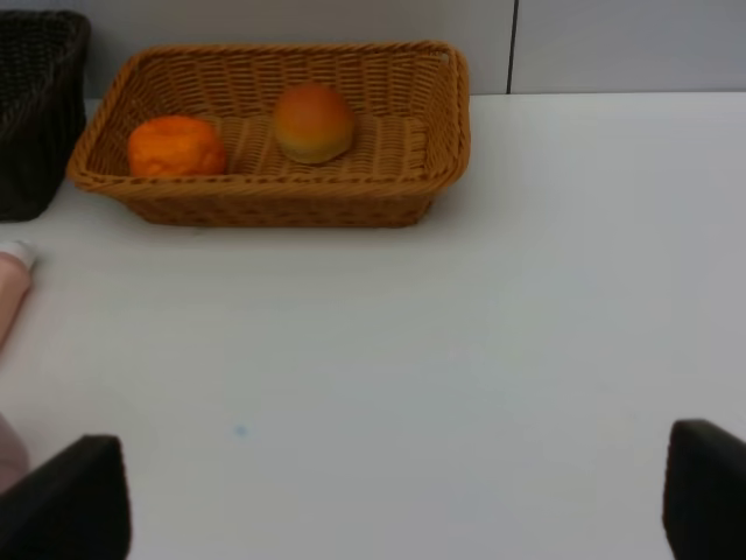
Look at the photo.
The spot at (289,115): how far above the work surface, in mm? 51mm.
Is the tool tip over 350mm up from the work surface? Nope.
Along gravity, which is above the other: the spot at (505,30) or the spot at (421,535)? The spot at (505,30).
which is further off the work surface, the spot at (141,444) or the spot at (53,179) The spot at (53,179).
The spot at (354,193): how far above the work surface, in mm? 60mm.
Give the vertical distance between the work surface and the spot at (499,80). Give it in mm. 16mm.
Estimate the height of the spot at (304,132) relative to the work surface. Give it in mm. 44mm.
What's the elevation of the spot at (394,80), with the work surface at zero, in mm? 38mm.
